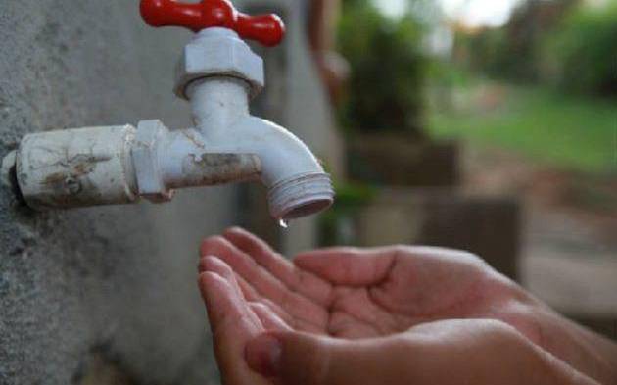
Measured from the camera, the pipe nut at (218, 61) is 32.3 centimeters away.
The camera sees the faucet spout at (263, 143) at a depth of 32.6 centimeters.
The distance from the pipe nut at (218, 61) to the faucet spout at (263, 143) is 3.5 centimeters.
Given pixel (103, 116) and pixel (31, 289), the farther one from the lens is pixel (103, 116).
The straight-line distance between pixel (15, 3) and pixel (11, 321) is 11.8 centimeters.
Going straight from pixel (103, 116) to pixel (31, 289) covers 9.3 centimeters.
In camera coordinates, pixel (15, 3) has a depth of 32.0 centimeters.
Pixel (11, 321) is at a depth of 31.9 centimeters.
